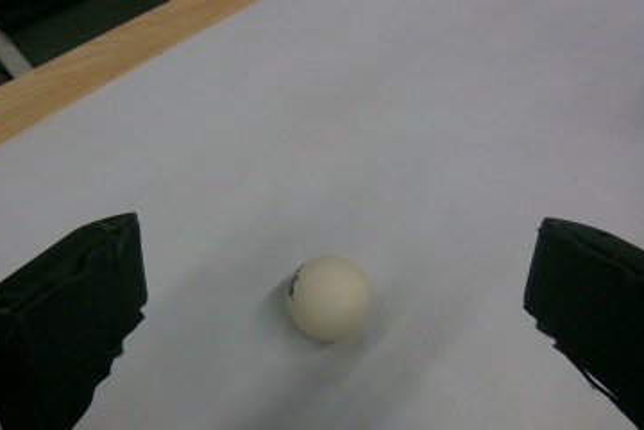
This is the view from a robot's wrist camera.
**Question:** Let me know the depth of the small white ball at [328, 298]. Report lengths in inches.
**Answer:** 7

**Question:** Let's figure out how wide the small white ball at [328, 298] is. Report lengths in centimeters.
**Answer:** 4

